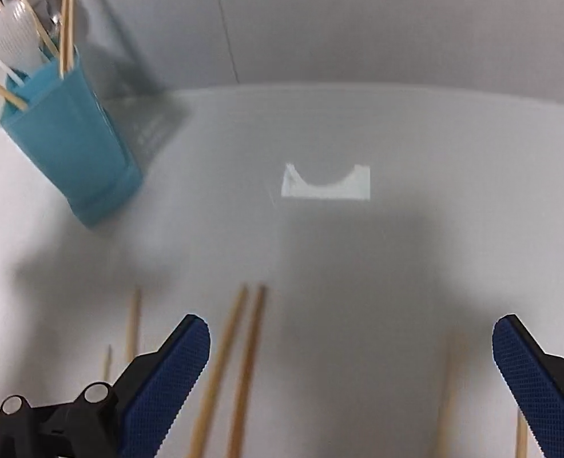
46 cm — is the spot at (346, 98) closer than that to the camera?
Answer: Yep.
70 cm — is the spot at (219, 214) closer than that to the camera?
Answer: Yep.
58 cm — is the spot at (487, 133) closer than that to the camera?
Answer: Yep.
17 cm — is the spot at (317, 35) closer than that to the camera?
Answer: Nope.
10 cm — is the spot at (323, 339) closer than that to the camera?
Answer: Nope.
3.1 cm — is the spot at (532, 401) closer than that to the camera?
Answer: Nope.
